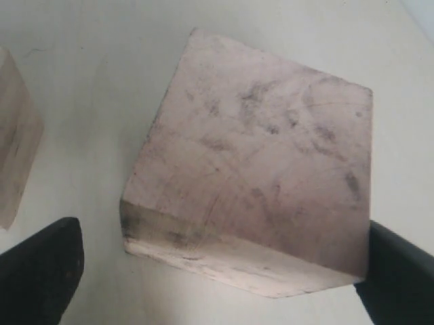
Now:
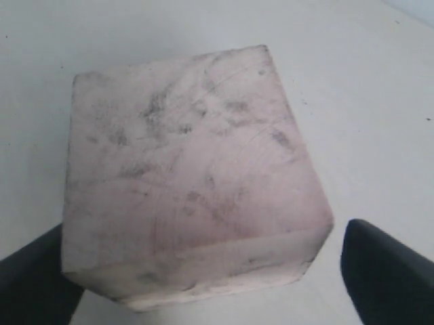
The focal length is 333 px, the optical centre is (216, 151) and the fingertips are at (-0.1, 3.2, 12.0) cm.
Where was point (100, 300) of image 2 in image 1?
[115, 229]
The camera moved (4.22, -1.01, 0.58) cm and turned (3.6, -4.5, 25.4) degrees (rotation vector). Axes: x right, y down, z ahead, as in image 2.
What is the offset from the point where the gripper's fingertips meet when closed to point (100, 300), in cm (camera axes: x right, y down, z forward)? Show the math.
Same point in image 1: (115, 229)
Lens distortion: small
Without the rotation = (115, 229) rotated by (-3.6, 4.5, -25.4) degrees = (188, 280)
Parallax in x = 188 - 100 = 88 px
Pixels from centre = 188 - 216 = -28 px
Depth = (focal length * move right - pixels from centre * move ahead) / parallax = (333 * 4.22 - (-28) * 0.58) / 88 = (1405.26 - (-16.24)) / 88 = 1421.5 / 88 = 16.2 cm
Right of the camera ≈ -5.5 cm
Down from the camera ≈ 7.2 cm
From the fingertips = (right, down, depth) - fingertips = (-5.5, 7.2, 16.2) - (-0.1, 3.2, 12.0) = (-5.4, 4.0, 4.2) cm
Between the fingers? no
